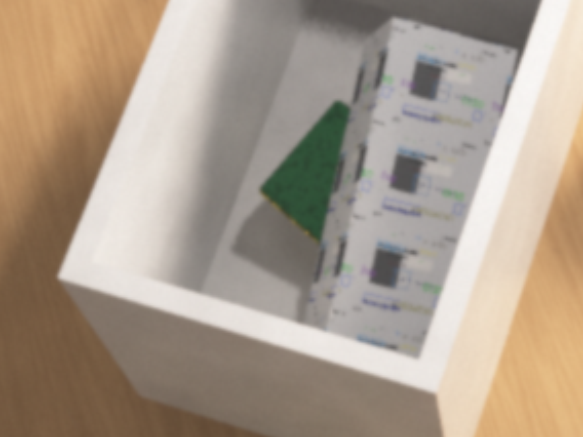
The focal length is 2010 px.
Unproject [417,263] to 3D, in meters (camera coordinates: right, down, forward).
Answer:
(0.070, 0.025, 1.117)

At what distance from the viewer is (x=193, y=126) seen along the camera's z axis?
1.12 meters

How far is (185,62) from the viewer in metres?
1.07

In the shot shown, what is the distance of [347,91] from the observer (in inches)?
50.08

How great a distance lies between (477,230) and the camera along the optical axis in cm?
99.9

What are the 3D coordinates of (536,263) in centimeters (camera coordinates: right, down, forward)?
(14.9, 2.7, 122.0)

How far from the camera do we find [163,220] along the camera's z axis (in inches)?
43.95

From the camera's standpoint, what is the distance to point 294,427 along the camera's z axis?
115.5cm

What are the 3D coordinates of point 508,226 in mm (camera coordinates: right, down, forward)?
(114, 4, 1058)

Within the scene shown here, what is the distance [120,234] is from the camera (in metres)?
1.05

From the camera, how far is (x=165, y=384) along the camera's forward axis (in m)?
1.17

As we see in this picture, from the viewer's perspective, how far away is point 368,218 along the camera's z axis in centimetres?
111.4
